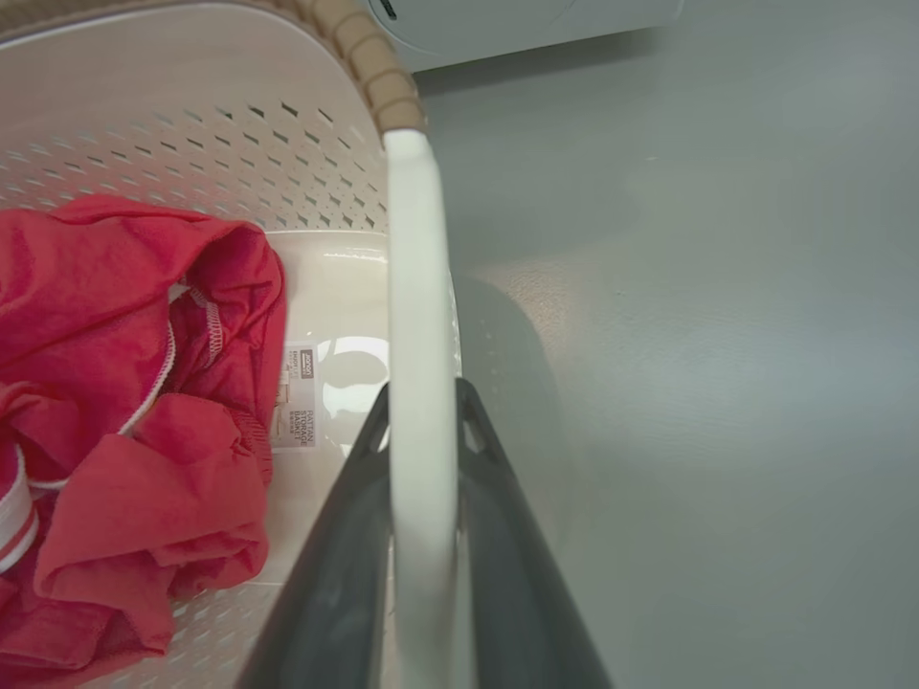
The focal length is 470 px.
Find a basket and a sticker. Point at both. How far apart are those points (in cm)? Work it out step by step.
Basket: at (229, 108), depth ≈ 17.8 cm
Sticker: at (293, 429), depth ≈ 24.7 cm
Gap across the image ≈ 13.1 cm
Depth gap = 24.7 - 17.8 = 6.9 cm
Distance = √(gap across the image² + depth gap²) = √(13.1² + 6.9²) = 14.8 cm
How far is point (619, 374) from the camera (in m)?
0.218
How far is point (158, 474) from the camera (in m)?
0.182
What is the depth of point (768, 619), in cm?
19.8
